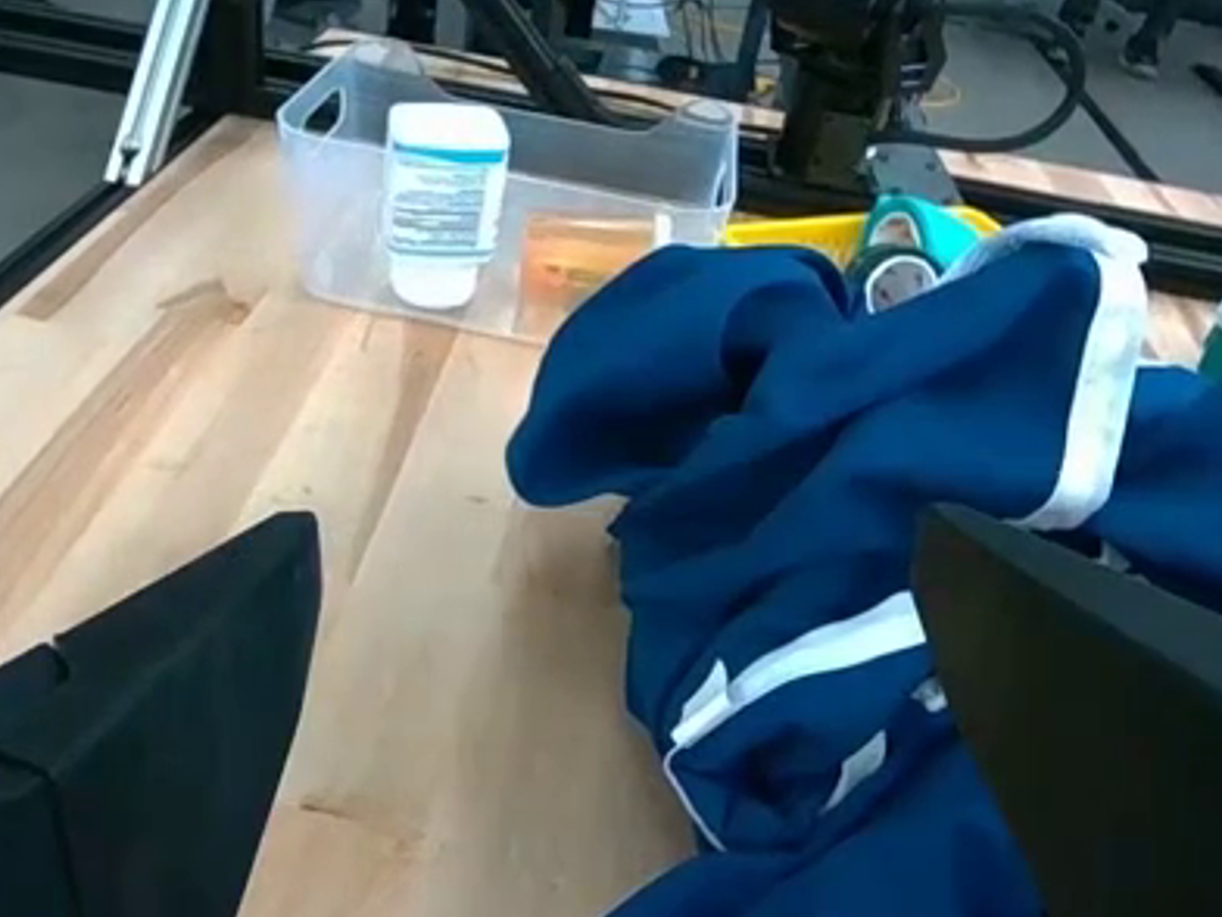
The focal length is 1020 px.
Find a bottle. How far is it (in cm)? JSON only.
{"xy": [444, 135], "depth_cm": 41.5}
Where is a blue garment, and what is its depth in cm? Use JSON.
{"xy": [777, 413], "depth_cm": 23.5}
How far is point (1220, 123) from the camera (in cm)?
326.0
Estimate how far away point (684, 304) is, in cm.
26.6
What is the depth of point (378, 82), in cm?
50.1
